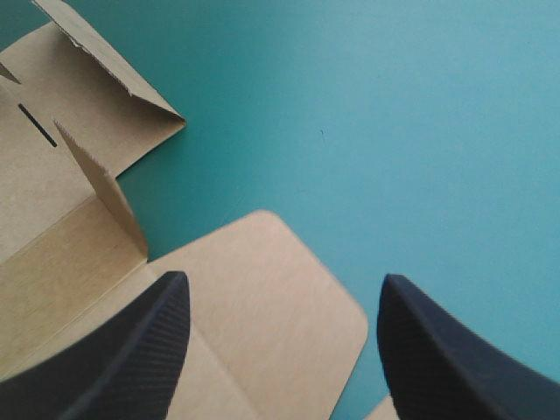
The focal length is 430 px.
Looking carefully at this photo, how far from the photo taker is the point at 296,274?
347mm

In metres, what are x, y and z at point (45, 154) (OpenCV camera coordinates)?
(-0.216, -0.033, 0.403)

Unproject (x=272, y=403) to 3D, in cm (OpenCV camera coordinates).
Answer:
(-0.4, 14.7, 29.9)

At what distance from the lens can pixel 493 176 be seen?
0.38 metres

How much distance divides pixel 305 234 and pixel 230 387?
0.425ft

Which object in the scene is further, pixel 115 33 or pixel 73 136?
pixel 115 33

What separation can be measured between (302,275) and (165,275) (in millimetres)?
243

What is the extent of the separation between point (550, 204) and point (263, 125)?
0.841ft

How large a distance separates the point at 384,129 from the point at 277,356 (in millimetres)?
222

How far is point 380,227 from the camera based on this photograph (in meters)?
0.36

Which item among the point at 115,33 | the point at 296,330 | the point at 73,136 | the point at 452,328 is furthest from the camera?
the point at 115,33

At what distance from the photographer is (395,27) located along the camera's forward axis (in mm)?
465

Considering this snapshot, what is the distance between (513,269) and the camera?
13.26 inches

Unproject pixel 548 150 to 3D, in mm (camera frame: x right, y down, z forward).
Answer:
(236, -34, 382)

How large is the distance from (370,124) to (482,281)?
167 mm

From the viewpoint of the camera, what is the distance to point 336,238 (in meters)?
0.36

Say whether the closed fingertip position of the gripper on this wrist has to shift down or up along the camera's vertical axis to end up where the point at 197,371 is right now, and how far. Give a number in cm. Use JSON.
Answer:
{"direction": "down", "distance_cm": 9.6}

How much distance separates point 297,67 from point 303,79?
0.02 meters

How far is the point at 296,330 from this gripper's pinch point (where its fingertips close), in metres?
0.22

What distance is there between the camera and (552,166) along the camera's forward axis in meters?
0.38

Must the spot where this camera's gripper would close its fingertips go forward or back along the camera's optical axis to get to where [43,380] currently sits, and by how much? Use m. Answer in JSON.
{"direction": "back", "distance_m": 0.054}

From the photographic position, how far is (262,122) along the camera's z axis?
0.42 m

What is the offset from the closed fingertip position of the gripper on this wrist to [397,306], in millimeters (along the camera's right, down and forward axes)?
(27, -4, -18)

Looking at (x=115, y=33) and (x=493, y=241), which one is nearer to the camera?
(x=493, y=241)

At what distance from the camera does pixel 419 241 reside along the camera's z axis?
0.35 metres

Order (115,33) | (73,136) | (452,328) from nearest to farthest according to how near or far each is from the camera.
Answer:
1. (452,328)
2. (73,136)
3. (115,33)

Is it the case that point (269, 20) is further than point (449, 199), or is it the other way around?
point (269, 20)
